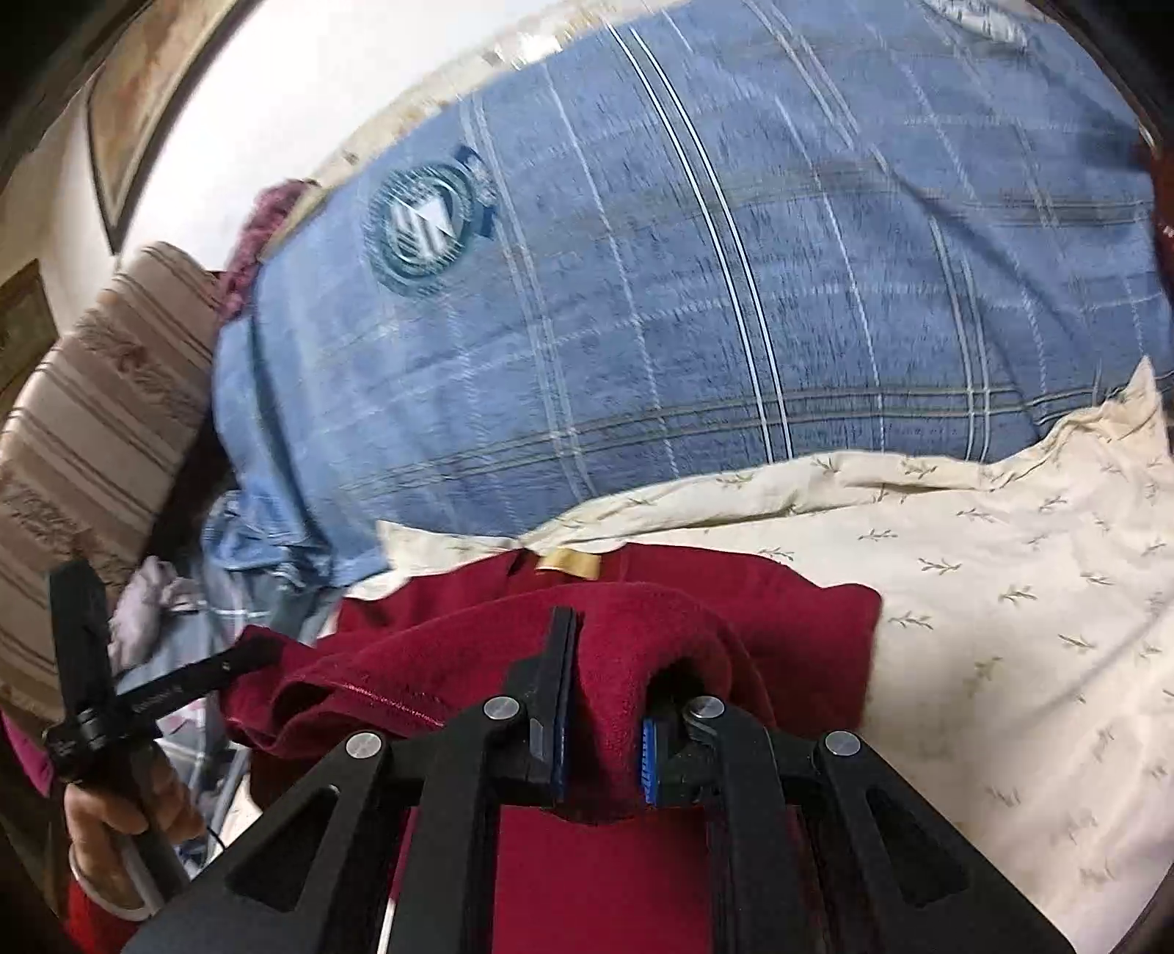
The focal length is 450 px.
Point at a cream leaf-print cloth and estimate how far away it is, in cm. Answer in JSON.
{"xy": [976, 601], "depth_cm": 16.7}
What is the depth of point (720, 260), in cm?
26.5
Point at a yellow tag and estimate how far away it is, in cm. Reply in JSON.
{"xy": [569, 561], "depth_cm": 31.9}
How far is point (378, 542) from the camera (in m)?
0.48
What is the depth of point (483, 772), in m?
0.06
